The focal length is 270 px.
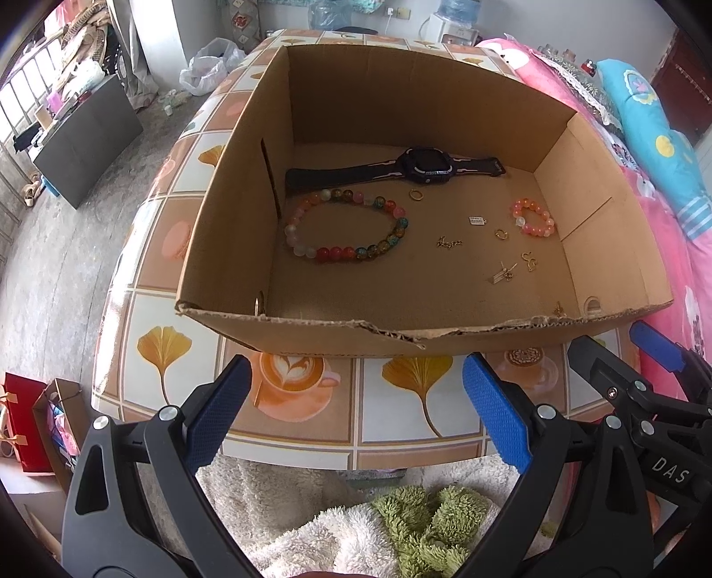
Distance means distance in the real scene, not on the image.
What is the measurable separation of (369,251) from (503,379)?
0.148 meters

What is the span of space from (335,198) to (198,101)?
146.2cm

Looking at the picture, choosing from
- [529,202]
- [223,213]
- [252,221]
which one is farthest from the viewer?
[529,202]

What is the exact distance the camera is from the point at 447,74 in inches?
7.20

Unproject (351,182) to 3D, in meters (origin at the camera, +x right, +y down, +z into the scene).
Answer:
(-0.006, -0.091, 0.237)

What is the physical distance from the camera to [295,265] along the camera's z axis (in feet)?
0.676

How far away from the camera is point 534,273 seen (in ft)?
0.734

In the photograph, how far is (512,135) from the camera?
9.26 inches

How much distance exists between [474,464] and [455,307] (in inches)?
6.19

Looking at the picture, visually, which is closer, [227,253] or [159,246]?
[227,253]

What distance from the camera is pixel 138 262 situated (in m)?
0.191

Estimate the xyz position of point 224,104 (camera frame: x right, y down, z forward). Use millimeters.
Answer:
(-180, -242, 279)

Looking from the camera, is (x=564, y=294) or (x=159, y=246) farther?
(x=564, y=294)

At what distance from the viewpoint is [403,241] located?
0.222m

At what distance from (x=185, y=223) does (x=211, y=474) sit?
0.221 m

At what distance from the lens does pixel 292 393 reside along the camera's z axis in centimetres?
17.1

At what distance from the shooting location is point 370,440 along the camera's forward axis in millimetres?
164

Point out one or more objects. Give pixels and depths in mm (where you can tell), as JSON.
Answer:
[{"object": "table", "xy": [400, 423], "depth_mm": 170}, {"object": "cardboard box", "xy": [311, 337]}]
